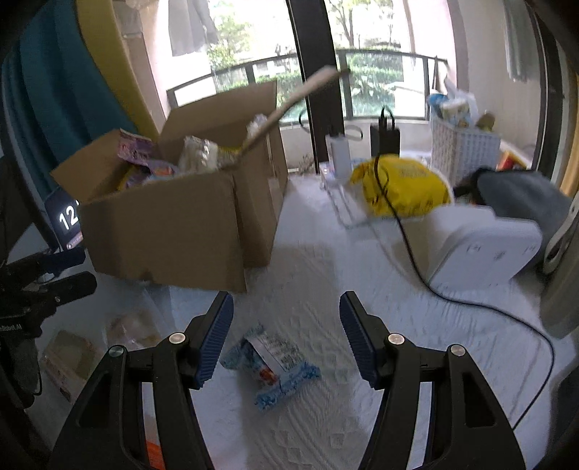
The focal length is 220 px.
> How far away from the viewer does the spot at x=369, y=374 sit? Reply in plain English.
Roughly 67 mm.
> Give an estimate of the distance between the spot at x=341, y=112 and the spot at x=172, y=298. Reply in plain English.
That's roughly 428 mm.
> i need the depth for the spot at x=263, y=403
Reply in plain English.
Roughly 122 mm from the viewpoint.
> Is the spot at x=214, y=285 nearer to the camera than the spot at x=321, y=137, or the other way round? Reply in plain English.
Looks like the spot at x=214, y=285.
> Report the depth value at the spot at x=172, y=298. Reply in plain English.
Somewhere near 237 mm.
